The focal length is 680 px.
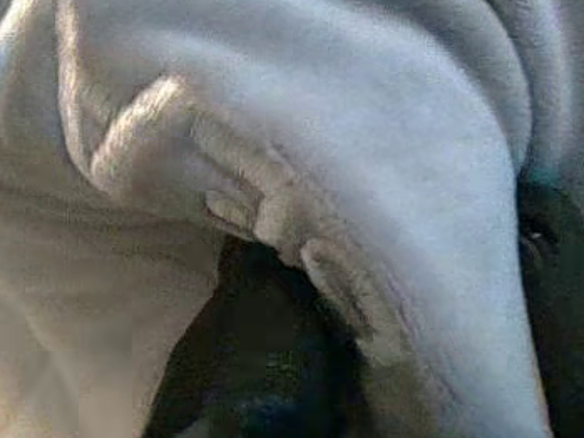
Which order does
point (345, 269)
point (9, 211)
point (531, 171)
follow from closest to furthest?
point (345, 269), point (531, 171), point (9, 211)

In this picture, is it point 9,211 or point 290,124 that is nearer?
point 290,124

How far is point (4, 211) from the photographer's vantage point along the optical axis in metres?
0.10

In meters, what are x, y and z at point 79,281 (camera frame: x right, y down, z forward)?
(-0.034, 0.010, 0.113)

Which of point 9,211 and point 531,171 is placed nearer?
point 531,171

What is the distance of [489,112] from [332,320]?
2.8 centimetres

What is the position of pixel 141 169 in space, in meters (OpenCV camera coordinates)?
(-0.014, -0.005, 0.066)

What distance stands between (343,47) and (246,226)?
0.064 ft

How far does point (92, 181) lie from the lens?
0.233 ft

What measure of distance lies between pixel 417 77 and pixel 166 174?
0.085ft

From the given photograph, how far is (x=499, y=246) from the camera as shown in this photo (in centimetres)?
6.2

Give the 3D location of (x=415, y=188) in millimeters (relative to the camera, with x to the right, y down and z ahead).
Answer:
(11, -3, 60)

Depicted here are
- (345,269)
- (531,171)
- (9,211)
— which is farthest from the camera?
(9,211)

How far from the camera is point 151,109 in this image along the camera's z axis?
6.2cm

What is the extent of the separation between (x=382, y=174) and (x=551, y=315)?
20 mm

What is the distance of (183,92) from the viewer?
0.200 ft

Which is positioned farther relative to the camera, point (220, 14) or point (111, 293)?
point (111, 293)

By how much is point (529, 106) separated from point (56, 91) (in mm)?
51

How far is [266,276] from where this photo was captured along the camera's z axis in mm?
66

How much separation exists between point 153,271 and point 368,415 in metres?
0.05

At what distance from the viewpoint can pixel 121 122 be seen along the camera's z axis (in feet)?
0.21

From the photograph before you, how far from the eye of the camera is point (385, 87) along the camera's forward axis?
6.4 cm

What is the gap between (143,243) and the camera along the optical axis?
3.91 inches
